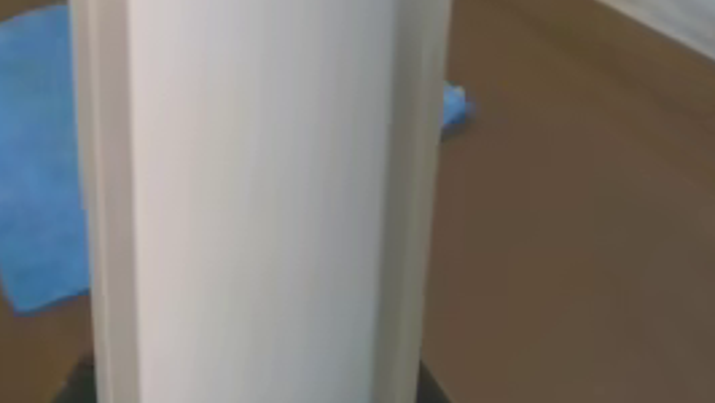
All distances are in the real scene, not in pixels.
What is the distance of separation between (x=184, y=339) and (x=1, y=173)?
509 mm

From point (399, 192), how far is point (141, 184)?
0.057 feet

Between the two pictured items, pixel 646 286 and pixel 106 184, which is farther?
pixel 646 286

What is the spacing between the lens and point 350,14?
0.175 ft

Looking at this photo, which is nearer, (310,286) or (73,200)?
(310,286)

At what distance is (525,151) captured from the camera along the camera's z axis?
553 mm

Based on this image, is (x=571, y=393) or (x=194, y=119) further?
(x=571, y=393)

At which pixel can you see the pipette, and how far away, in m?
[251,12], 0.052 m

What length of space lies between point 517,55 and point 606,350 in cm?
25.6

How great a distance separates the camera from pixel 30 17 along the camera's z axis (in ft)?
2.172

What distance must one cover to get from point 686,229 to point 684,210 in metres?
0.015

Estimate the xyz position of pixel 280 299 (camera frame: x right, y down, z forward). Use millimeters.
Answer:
(-5, 6, 59)

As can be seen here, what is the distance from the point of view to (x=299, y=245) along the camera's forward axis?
58mm

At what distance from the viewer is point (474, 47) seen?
2.106ft

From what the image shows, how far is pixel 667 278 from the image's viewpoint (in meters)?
0.479

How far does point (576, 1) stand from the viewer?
0.692 meters

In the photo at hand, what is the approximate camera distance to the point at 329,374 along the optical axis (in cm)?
6.3

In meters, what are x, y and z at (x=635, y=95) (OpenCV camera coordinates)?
(0.179, -0.071, 0.597)
